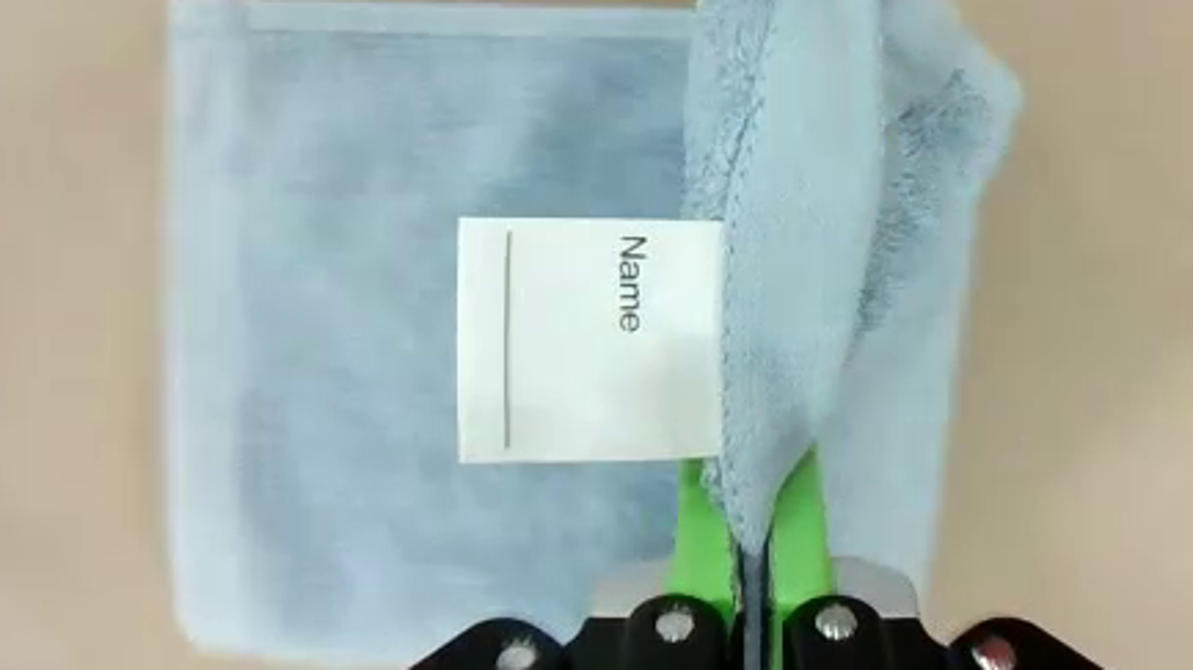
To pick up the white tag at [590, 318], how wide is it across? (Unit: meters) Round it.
0.03
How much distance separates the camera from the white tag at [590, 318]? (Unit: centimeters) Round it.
13
